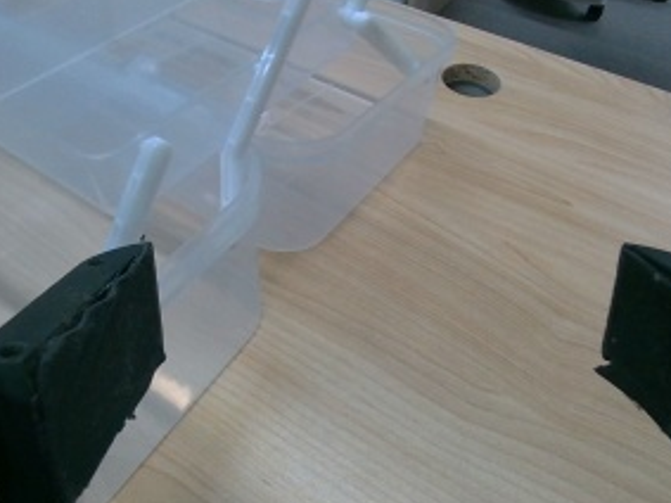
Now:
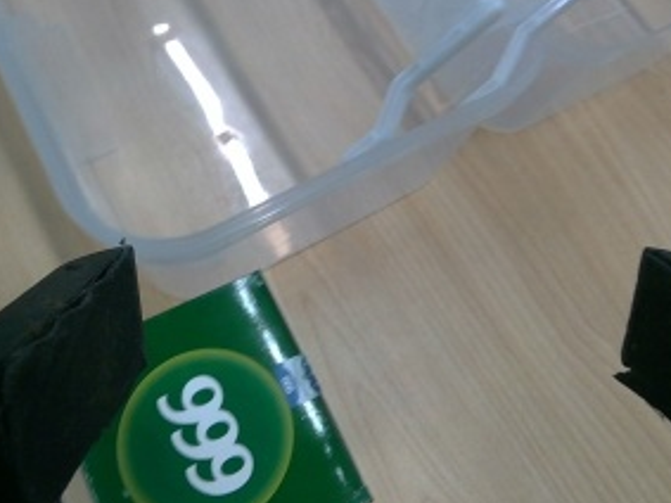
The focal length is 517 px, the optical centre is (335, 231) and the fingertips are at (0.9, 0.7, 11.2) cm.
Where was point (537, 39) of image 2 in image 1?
[245, 156]
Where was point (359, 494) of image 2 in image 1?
out of view
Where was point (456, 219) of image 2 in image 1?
[300, 347]
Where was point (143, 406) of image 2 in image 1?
out of view
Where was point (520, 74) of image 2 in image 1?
[249, 192]
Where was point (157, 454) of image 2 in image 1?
out of view
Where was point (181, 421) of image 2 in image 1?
out of view
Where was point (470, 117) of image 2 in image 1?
[218, 246]
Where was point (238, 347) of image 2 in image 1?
out of view
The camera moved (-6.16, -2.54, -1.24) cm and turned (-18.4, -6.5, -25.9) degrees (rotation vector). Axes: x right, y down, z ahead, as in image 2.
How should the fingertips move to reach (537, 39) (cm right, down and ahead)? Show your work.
Same point in image 1: (245, 156)
Lens distortion: small
Without the rotation = (245, 156) rotated by (18.4, 6.5, 25.9) degrees = (382, -44)
Parallax in x = 382 - 537 = -155 px
Pixels from centre = 382 - 335 = 47 px
Depth = (focal length × move right - pixels from centre × move ahead) / parallax = (517 × (-6.16) - 47 × (-1.24)) / (-155) = (-3184.72 - (-58.28)) / (-155) = -3126.44 / (-155) = 20.2 cm
Right of the camera = (x - centre x) × depth / focal length = (537 - 335) × 20.2 / 517 = 7.9 cm
Down from the camera = (y - centre y) × depth / focal length = (39 - 231) × 20.2 / 517 = -7.5 cm
From the fingertips = (right, down, depth) - fingertips = (7.9, -7.5, 20.2) - (0.9, 0.7, 11.2) = (7.0, -8.2, 9.0) cm
Would closing now pinch that exact spot? no
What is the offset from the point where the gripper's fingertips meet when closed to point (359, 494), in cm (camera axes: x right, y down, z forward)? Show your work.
Same point in image 1: out of view, so can't triangulate
Depth by eye ≈ 16.6 cm
Right of the camera = (x - centre x) × depth / focal length = (359 - 335) × 16.6 / 517 = 0.8 cm
Down from the camera = (y - centre y) × depth / focal length = (494 - 231) × 16.6 / 517 = 8.4 cm
From the fingertips = (right, down, depth) - fingertips = (0.8, 8.4, 16.6) - (0.9, 0.7, 11.2) = (-0.1, 7.7, 5.4) cm
Would closing now pinch that exact spot? no
